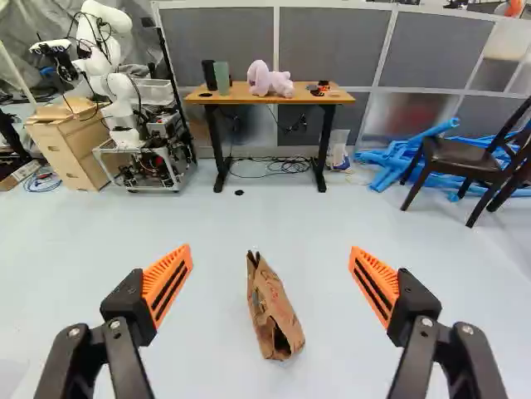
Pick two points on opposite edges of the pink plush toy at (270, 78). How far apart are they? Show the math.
True size ≈ 26.9 cm
Edges: (247, 77), (289, 79)
Size in pixels = √((289 − 247)² + (79 − 77)²) = 42 px
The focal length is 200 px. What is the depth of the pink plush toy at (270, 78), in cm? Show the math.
Depth = focal length × true size ÷ size in pixels = 200 × 26.9 ÷ 42 = 128.1 cm
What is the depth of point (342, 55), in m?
1.535
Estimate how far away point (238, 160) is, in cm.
206.1
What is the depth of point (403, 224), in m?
1.416
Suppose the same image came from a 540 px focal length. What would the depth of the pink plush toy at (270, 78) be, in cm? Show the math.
Depth = focal length × true size ÷ size in pixels = 540 × 26.9 ÷ 42 = 345.9 cm
